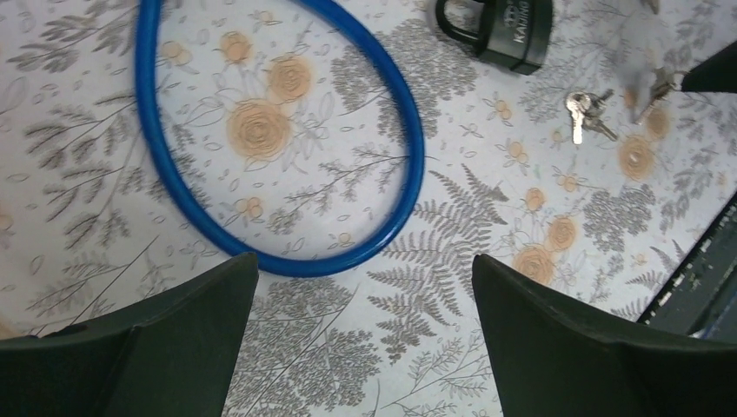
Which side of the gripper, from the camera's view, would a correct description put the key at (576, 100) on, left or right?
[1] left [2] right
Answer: [2]
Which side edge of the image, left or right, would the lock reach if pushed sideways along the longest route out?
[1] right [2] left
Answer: [2]
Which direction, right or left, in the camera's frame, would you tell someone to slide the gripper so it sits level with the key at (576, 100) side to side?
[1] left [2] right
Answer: [2]
